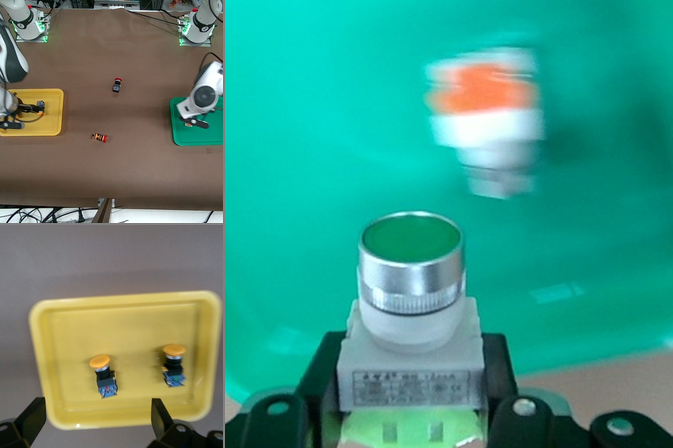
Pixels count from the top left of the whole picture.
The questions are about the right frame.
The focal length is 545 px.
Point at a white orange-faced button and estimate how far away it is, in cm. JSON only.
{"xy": [483, 105], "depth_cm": 23.1}
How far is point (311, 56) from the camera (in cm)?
26.0
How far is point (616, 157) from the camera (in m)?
0.249
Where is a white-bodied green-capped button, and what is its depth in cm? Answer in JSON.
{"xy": [408, 298], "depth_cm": 12.8}
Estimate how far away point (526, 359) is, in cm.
29.1
